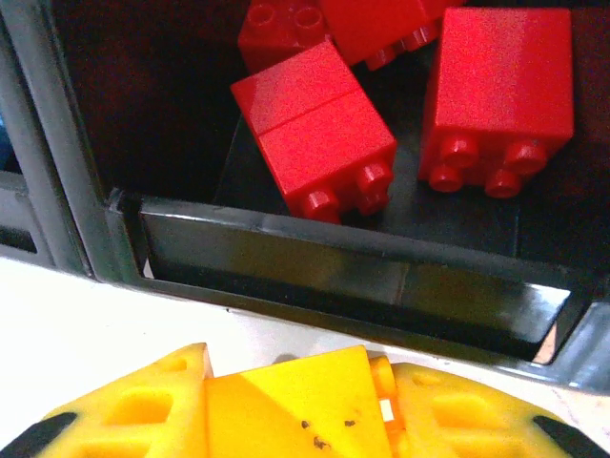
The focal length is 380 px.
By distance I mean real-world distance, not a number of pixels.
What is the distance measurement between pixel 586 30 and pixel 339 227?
78mm

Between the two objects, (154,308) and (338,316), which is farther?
(154,308)

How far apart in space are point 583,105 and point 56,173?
119mm

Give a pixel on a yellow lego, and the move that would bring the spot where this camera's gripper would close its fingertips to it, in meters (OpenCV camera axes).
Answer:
[286, 410], offset (-0.004, 0.000, -0.017)

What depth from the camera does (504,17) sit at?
0.324 ft

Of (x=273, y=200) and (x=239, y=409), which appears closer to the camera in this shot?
(x=239, y=409)

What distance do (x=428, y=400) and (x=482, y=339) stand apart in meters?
0.02

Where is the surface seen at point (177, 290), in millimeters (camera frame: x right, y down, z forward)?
(-31, 14, 91)

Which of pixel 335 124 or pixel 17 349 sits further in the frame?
pixel 17 349

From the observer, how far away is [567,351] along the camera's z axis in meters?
0.07

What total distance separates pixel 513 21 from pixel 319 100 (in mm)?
55

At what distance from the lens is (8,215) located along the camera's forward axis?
98 millimetres

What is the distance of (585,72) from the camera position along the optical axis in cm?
8.7

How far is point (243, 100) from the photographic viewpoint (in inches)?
4.05

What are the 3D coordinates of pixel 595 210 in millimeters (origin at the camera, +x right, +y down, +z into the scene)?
(60, -4, 77)

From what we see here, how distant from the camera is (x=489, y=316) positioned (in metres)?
0.07

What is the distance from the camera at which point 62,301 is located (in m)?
0.13

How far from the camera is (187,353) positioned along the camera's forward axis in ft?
0.29
